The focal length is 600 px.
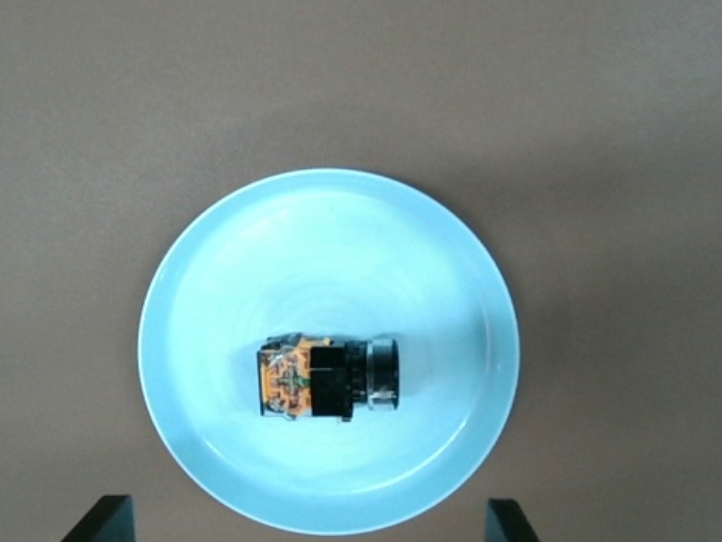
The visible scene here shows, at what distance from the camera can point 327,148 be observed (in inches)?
11.51

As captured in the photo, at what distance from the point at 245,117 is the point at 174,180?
4.7 cm

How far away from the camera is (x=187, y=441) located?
0.301 metres

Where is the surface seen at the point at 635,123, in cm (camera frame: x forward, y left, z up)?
(29.1, -13.1, 7.0)

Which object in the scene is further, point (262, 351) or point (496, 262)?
point (496, 262)

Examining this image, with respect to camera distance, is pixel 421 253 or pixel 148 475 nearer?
pixel 421 253

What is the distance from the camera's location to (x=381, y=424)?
30.9 cm

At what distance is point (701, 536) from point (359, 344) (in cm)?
22.0

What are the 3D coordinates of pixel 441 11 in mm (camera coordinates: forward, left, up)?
(283, -37, 120)

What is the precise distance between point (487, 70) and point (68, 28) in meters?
0.198

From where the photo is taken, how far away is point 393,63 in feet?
0.940

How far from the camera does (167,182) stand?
0.294 meters

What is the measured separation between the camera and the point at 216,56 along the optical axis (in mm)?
285

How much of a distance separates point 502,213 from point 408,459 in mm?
136

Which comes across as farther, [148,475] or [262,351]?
[148,475]

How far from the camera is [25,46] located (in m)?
0.284

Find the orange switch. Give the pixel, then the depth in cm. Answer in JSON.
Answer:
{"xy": [328, 381], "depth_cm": 27.4}

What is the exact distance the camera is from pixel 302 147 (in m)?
0.292
